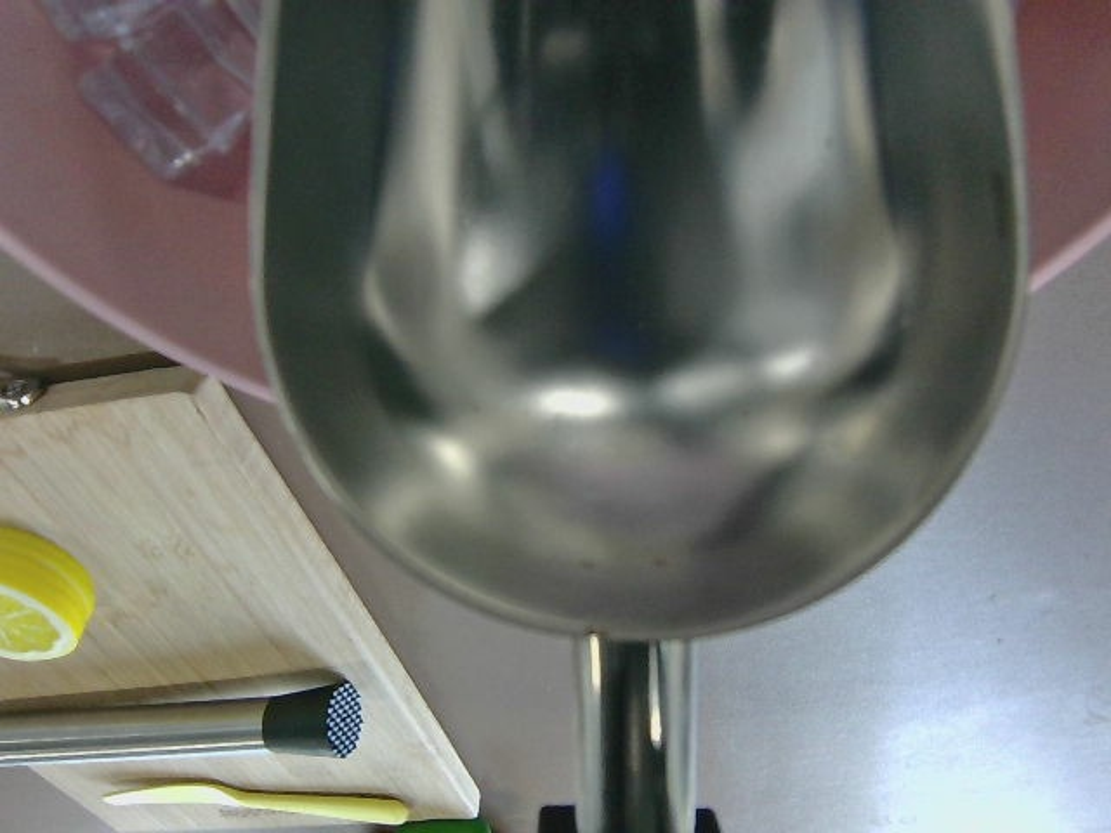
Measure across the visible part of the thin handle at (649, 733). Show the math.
True span ≈ 1.5 cm
Opposite edges: (582, 733), (691, 733)
Span in the image = 691 - 582 = 109 px
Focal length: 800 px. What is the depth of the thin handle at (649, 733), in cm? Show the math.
Distance = focal length · true span / span in the image = 800 · 1.5 / 109 = 11.0 cm
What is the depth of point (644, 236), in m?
0.11
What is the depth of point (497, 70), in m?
0.11
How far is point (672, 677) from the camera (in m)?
0.11
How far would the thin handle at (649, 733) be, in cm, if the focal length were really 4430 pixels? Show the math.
Distance = focal length · true span / span in the image = 4430 · 1.5 / 109 = 61.0 cm
